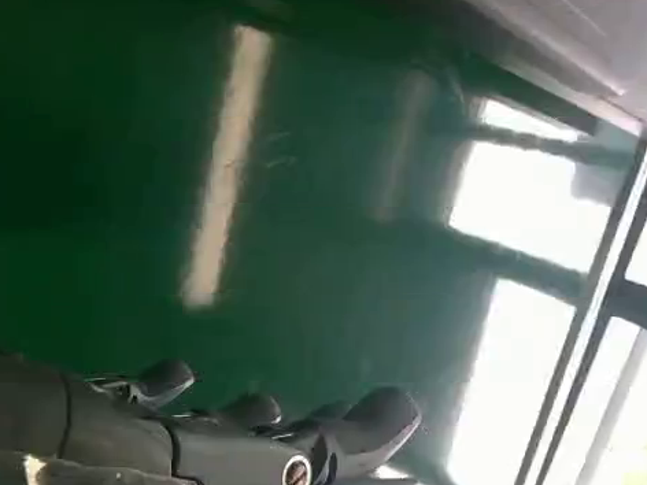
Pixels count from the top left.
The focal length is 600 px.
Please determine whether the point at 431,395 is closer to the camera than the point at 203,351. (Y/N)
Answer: N
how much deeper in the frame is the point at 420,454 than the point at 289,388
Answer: 145 mm
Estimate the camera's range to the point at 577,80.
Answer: 308 mm
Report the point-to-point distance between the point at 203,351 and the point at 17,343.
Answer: 96 mm
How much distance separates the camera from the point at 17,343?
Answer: 224 mm
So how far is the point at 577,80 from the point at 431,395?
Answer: 267 mm
